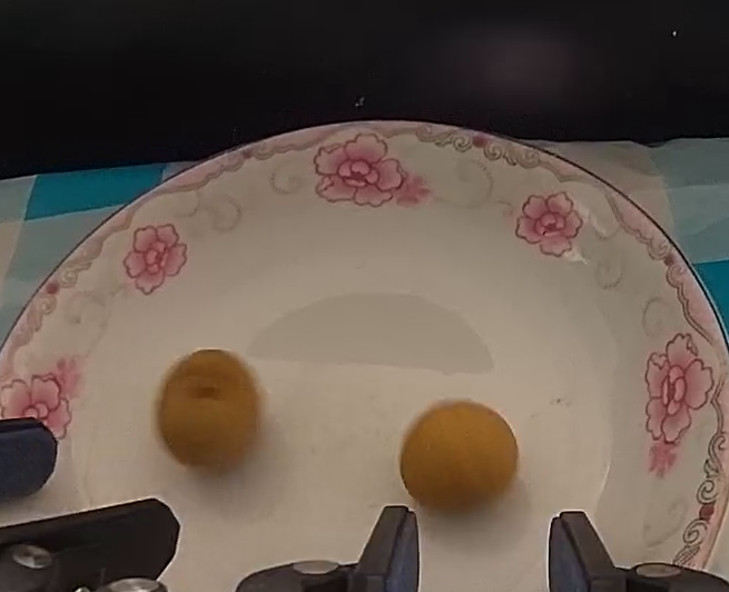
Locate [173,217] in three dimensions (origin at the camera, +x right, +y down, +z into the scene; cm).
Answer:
(-5.7, -2.3, 24.0)

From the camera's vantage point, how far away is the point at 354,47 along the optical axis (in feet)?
0.857

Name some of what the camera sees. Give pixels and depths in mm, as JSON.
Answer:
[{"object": "floral plate", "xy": [676, 277], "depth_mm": 189}]

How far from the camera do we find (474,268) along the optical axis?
22.9 centimetres

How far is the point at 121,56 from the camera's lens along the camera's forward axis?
0.900 ft

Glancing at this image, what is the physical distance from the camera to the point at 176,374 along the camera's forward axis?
0.199 metres

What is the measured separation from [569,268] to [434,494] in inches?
2.89

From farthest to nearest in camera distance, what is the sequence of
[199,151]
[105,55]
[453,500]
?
[199,151] > [105,55] > [453,500]

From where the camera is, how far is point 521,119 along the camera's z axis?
0.894ft

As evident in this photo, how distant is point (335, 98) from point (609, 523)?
169mm

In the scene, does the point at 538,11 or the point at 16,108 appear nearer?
the point at 538,11

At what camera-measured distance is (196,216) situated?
242mm

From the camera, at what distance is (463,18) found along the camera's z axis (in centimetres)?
24.8

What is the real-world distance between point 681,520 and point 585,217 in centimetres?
8.9

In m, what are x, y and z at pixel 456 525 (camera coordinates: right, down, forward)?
(0.021, 0.053, 0.186)

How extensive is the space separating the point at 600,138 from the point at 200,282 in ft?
0.465

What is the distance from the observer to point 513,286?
223mm

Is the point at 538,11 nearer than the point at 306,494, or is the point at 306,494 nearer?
the point at 306,494
